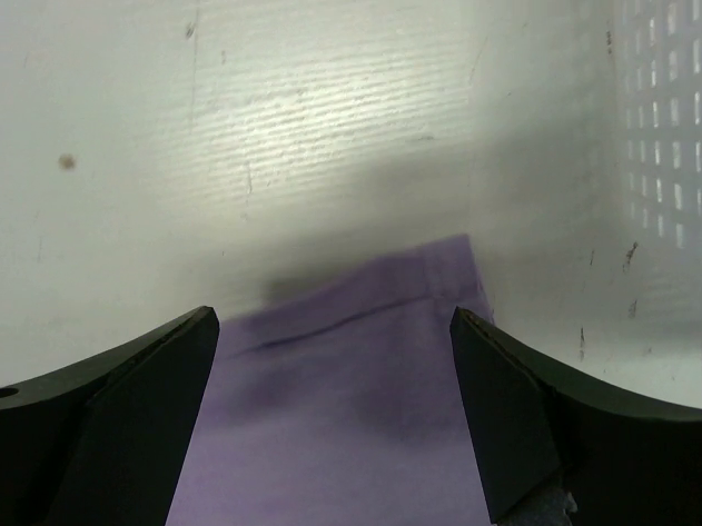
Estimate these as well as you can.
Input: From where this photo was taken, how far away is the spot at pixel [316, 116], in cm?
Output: 16.8 cm
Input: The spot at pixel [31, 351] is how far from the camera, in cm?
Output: 19.5 cm
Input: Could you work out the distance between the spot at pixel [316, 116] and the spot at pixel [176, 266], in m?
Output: 0.085 m
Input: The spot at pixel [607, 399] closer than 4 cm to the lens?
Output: No
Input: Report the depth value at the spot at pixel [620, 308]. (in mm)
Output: 181 mm
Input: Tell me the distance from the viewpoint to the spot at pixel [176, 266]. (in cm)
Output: 18.4 cm
